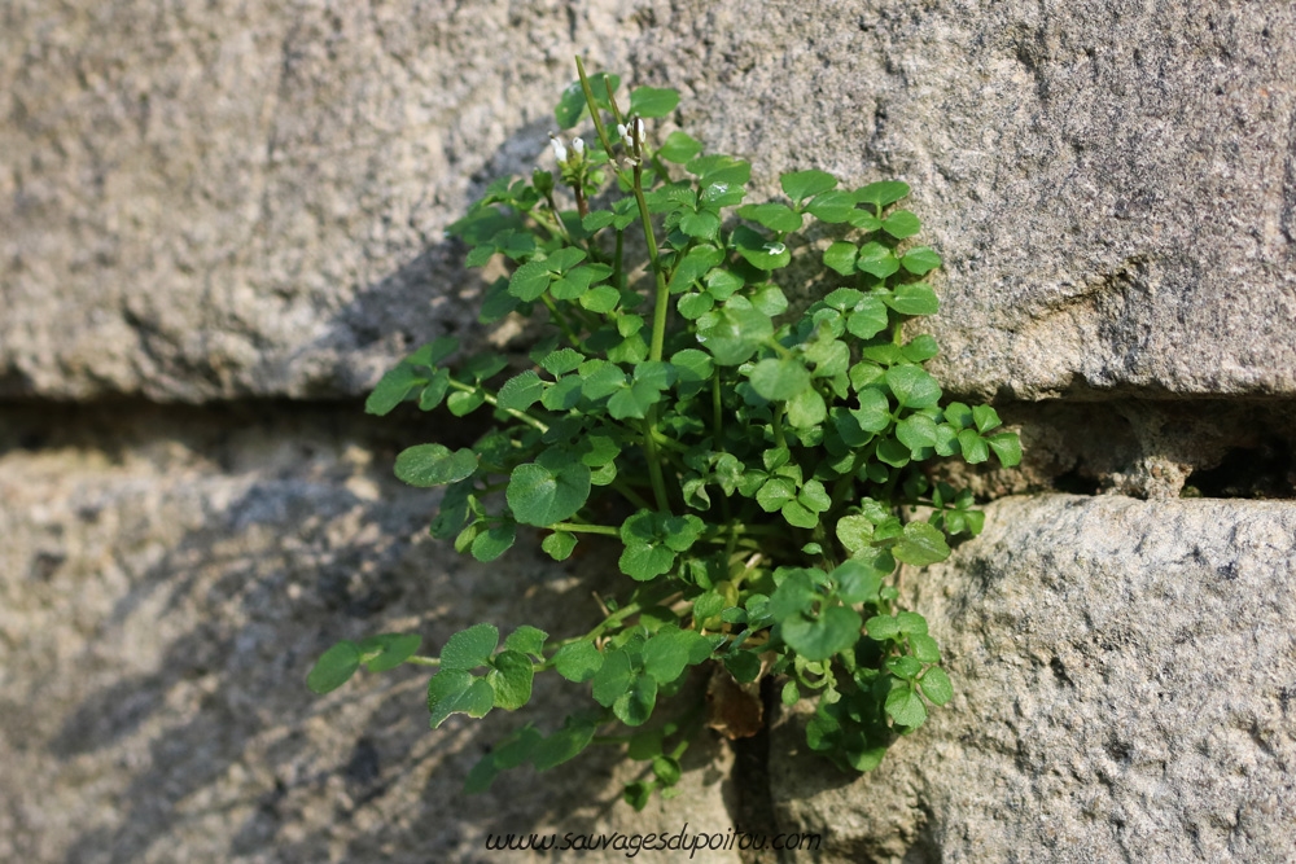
the thin stem at (655, 342) depth:
29.6 cm.
the round green leaf at (434, 465) range from camera:
30.1 cm.
camera-to-rosette of leaves at (696, 447) distance:
30.4 cm.
farther from lens, point (333, 112) or point (1265, 70):
Point (333, 112).
z offset point (13, 662) from point (1215, 328):
13.9 cm.
